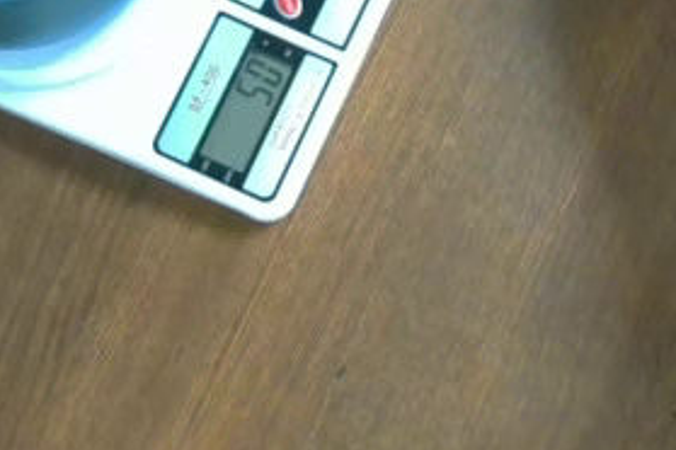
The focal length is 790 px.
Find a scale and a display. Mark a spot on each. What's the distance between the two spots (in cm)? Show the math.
Scale: at (202, 88), depth ~ 33.1 cm
Display: at (250, 105), depth ~ 33.1 cm
Difference across the image ~ 2.2 cm
Depth difference = 33.1 - 33.1 = 0.0 cm
Straight-line distance = sqrt(difference across the image**2 + depth difference**2) = sqrt(2.2**2 + 0.0**2) = 2.2 cm
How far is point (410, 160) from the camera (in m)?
0.340
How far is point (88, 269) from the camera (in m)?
0.343
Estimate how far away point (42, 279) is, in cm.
34.4
